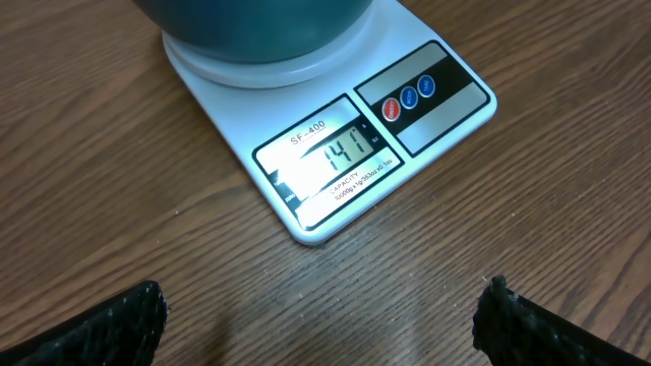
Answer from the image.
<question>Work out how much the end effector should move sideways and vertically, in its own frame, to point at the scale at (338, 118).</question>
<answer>right 1 cm, up 2 cm</answer>
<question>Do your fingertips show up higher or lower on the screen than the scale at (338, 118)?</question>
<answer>lower</answer>
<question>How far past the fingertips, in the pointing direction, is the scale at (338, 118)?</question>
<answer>approximately 12 cm</answer>
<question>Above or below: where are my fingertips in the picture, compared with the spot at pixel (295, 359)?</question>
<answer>above</answer>
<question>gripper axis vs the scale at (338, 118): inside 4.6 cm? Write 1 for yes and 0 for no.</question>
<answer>1</answer>
